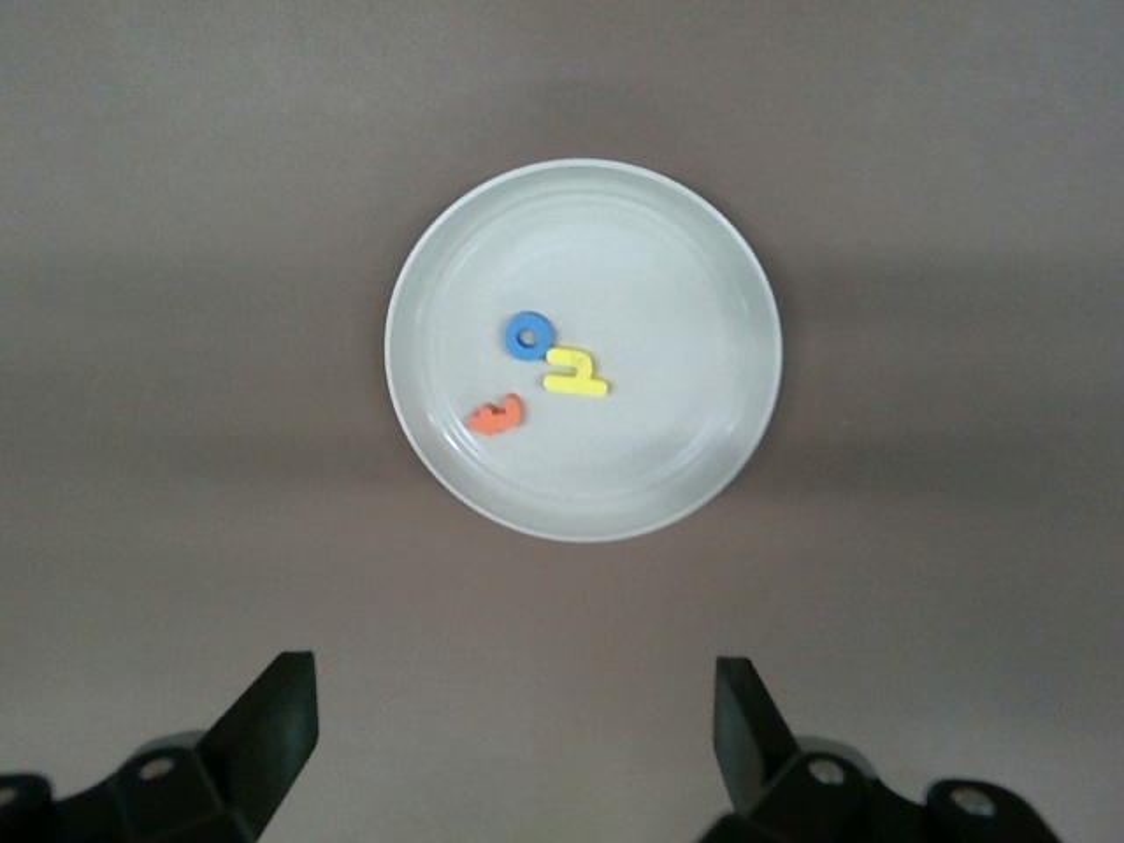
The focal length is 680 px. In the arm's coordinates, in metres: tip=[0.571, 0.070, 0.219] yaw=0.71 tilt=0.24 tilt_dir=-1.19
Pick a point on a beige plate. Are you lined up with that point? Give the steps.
Beige plate: pixel (684, 264)
Going straight down, the gripper lands at: (574, 398)
Error right in the image ≈ 0.055 m
Error up in the image ≈ 0.072 m
Image right, in the arm's axes = (cos(yaw), sin(yaw)) = (cos(0.71), sin(0.71)) = (0.758, 0.652)
Image up, in the arm's axes = (-sin(yaw), cos(yaw)) = (-0.652, 0.758)
Move = error right × image right + error up × image up = 0.055 × (0.758, 0.652) + 0.072 × (-0.652, 0.758) = (-0.005, 0.090) m
New position = tip + move = (0.571, 0.070) + (-0.005, 0.090) = (0.566, 0.160) m
Distance to move = √((-0.005)² + 0.090²) = 0.090 m
Lined up (within 0.02 m)? 0.090 ≥ 0.02, so no
